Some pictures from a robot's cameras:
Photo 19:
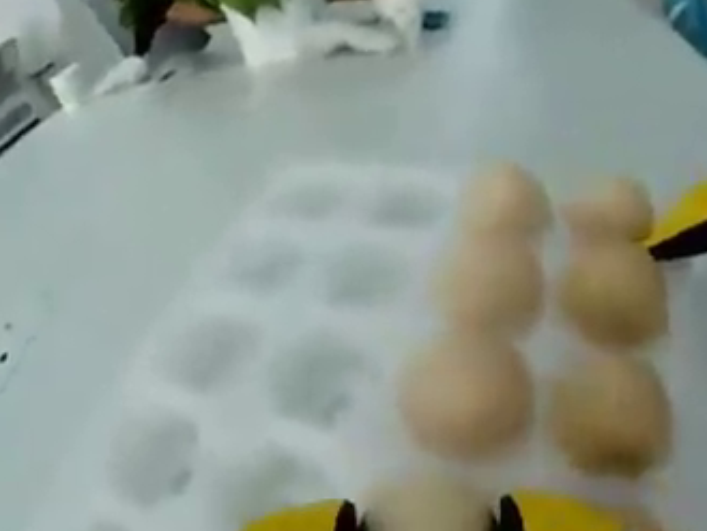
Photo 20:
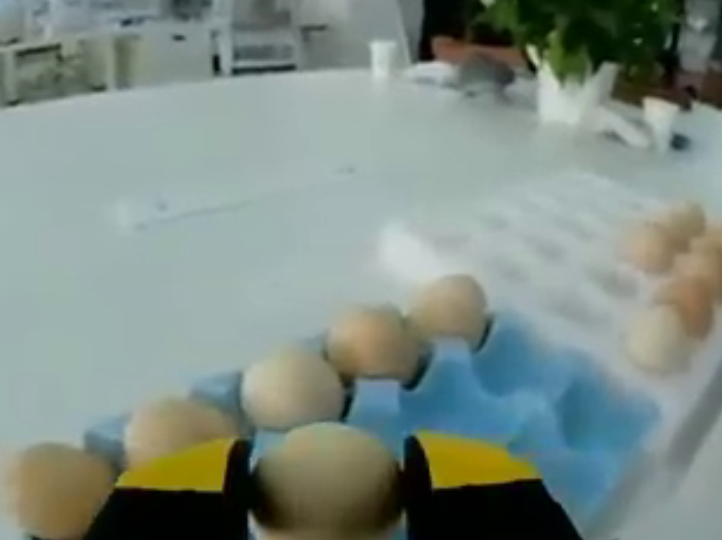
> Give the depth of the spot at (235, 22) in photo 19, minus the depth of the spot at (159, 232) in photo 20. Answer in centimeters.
18.9 centimeters
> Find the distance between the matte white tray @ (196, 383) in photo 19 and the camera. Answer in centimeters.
17.4 centimeters
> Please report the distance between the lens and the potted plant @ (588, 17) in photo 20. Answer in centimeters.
64.7 centimeters
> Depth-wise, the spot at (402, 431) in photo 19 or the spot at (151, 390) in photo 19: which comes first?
the spot at (402, 431) in photo 19
